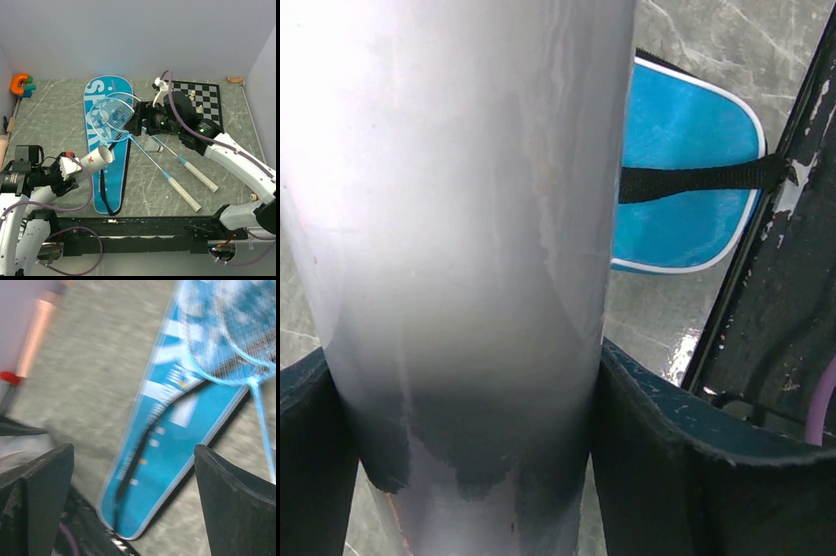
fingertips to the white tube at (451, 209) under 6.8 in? Yes
